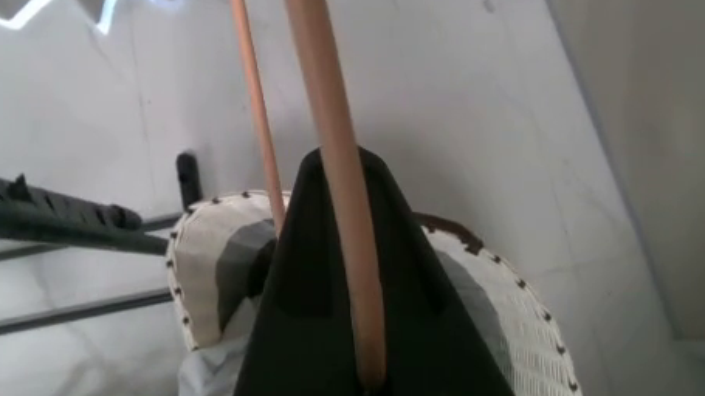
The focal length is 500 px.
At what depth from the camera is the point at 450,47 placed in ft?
3.659

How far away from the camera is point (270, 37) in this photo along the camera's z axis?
107.0 centimetres

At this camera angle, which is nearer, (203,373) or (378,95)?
(203,373)

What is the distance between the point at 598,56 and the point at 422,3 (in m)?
0.380

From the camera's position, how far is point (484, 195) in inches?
42.16

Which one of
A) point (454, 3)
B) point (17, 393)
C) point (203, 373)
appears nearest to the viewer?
point (203, 373)

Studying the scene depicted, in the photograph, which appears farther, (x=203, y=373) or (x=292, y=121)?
(x=292, y=121)

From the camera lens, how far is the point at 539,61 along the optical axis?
1.131 m

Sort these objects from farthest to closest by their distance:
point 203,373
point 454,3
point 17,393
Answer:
point 454,3 → point 17,393 → point 203,373

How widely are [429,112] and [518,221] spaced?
0.290m

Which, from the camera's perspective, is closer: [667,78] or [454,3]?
[667,78]

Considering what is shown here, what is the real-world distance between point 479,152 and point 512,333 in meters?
0.480

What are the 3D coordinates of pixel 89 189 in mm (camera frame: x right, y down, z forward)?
(-545, -17, 986)

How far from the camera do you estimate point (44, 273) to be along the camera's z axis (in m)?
0.958

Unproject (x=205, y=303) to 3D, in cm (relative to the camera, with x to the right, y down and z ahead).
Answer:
(-18.4, 13.3, 61.8)

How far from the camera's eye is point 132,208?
3.251 ft

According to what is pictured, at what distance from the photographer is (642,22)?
38.04 inches

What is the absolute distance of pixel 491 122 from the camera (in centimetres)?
109.8

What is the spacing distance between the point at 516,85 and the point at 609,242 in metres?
0.374

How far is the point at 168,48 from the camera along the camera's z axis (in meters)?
1.040

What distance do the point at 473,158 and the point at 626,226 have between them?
0.339 meters

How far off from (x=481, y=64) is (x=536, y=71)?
0.402 feet

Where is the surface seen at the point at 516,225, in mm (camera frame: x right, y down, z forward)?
(332, 54, 1069)
